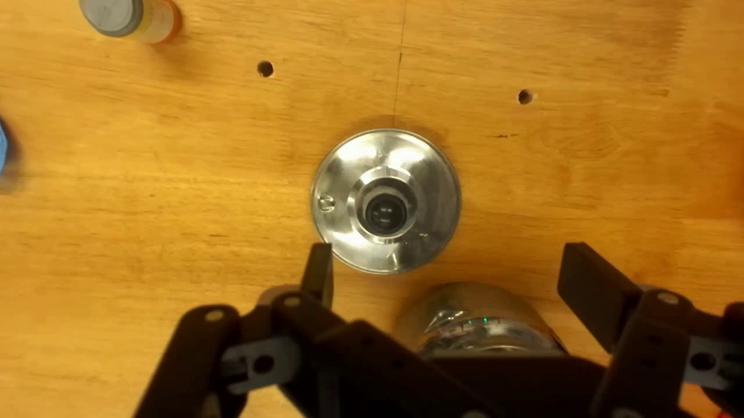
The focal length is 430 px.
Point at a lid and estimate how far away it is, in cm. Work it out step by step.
Location: (109, 22)
Endpoints: (86, 18), (141, 18)
Size in the image = 141 - 86 = 55 px
Actual size: about 2.5 cm
Distance from the camera = focal length * actual size / size in the image = 430 * 2.5 / 55 = 19.5 cm
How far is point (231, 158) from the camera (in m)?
0.273
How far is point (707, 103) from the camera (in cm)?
26.8
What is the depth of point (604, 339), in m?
0.133
